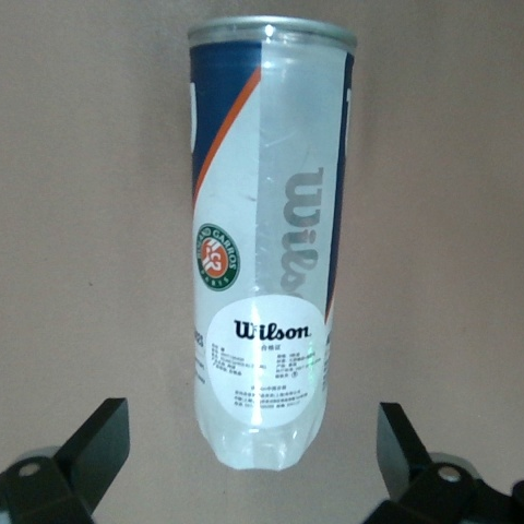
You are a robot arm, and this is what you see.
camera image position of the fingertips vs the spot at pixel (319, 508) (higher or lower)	Higher.
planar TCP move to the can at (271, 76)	0.7 centimeters to the right and 13.4 centimeters up.
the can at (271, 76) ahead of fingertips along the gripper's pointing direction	0.9 centimeters.
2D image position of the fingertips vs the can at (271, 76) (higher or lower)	Lower.
